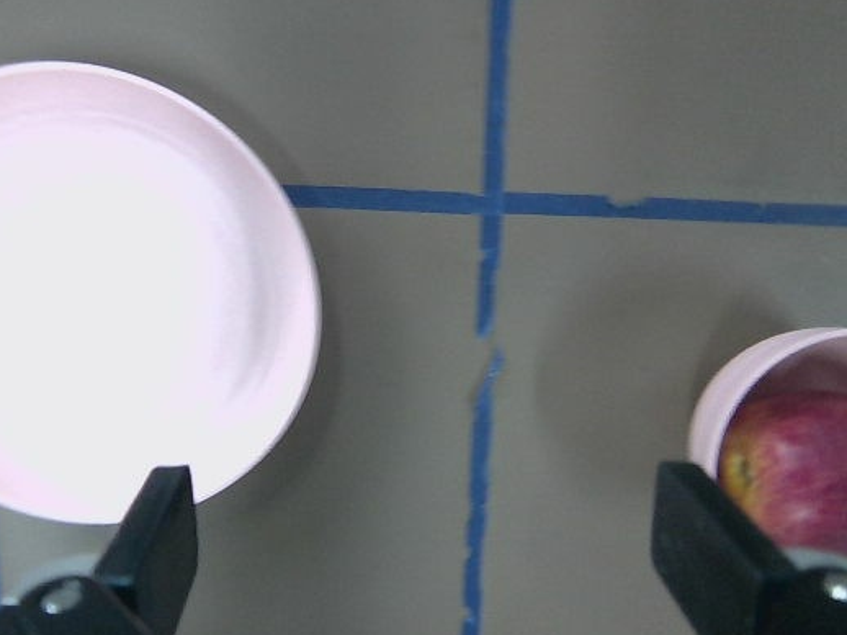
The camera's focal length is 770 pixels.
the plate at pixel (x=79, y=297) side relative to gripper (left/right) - left
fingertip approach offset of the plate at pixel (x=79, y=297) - 182 millimeters
